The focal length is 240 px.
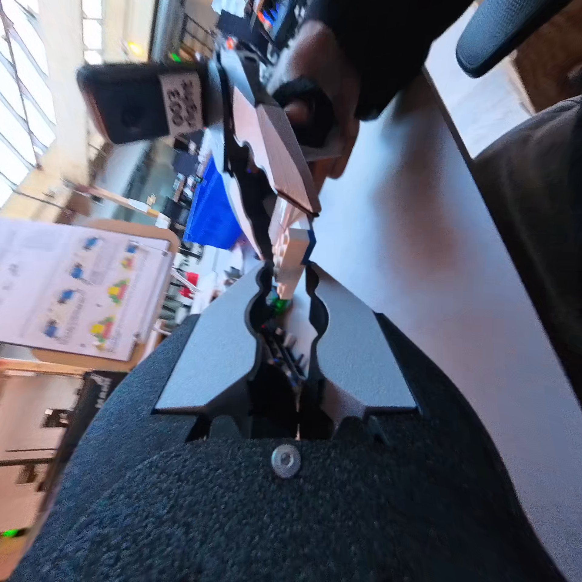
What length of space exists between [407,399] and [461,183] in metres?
0.16

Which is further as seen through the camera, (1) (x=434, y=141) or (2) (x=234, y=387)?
(1) (x=434, y=141)

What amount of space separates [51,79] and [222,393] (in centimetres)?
700.9

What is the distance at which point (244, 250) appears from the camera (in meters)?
0.51

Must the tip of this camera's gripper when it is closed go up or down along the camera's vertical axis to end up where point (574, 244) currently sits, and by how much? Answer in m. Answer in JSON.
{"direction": "up", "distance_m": 0.026}

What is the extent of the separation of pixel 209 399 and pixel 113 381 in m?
0.56

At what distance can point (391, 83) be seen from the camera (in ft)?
0.68

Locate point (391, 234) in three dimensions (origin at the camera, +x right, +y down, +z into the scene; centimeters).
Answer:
(8.3, -4.6, 20.1)

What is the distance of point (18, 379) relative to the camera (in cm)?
480.4

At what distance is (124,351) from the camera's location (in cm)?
50.8

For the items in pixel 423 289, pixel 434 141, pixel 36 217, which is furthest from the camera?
pixel 36 217

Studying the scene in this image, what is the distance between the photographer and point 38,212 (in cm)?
480.6

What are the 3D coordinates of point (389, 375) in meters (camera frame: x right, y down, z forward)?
(0.029, 0.025, 0.072)

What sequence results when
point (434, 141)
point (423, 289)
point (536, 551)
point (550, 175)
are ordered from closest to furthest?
point (536, 551) < point (423, 289) < point (434, 141) < point (550, 175)

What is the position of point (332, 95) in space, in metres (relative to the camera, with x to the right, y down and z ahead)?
(0.031, -0.149, 0.186)

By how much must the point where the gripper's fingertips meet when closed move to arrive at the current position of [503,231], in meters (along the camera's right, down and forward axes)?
(0.228, -0.050, 0.109)

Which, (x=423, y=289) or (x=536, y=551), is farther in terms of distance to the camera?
(x=423, y=289)

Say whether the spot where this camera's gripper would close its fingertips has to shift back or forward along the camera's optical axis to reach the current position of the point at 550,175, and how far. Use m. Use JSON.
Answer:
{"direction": "forward", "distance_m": 0.086}

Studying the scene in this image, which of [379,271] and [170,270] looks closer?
[379,271]

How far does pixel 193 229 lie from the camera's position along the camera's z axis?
0.53 m

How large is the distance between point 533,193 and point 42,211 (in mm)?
7125

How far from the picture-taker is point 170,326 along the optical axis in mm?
3640

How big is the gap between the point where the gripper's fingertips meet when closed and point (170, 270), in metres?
0.50

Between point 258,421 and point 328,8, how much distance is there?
0.33m

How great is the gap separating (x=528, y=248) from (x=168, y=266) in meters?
0.61

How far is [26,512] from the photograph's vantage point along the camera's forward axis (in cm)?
418.0

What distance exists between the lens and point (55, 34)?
376.5 cm
